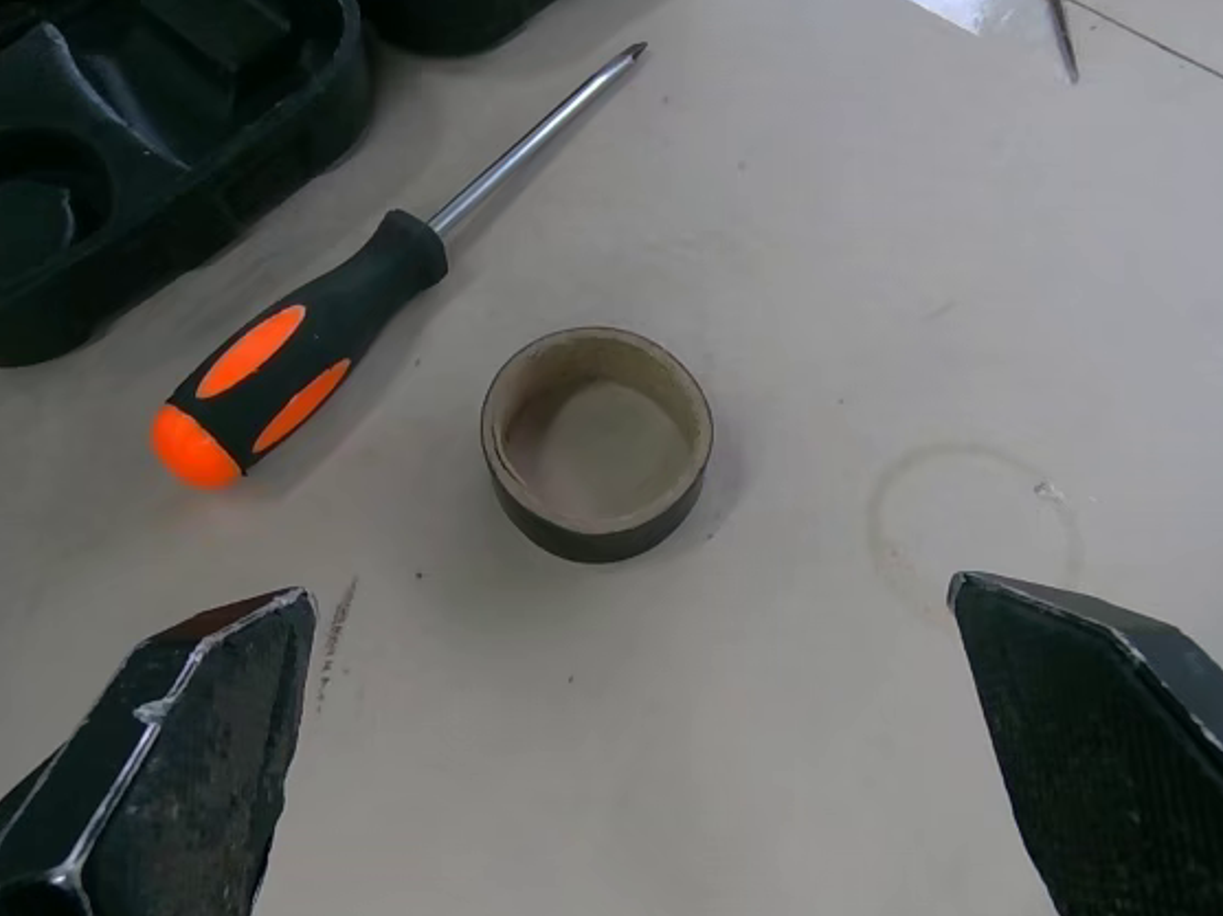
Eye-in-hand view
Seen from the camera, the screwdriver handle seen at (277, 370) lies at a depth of 19.8 cm.
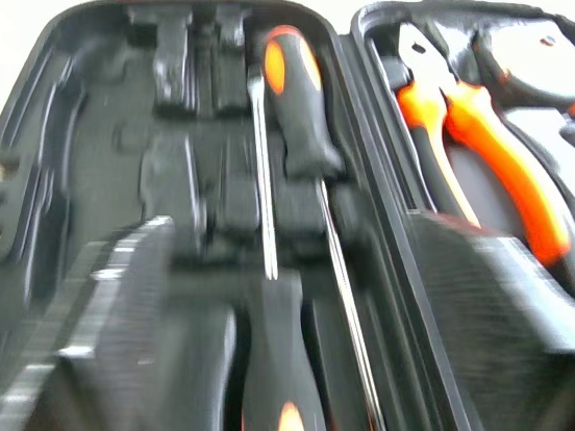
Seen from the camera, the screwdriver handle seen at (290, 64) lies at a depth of 18.5 cm.
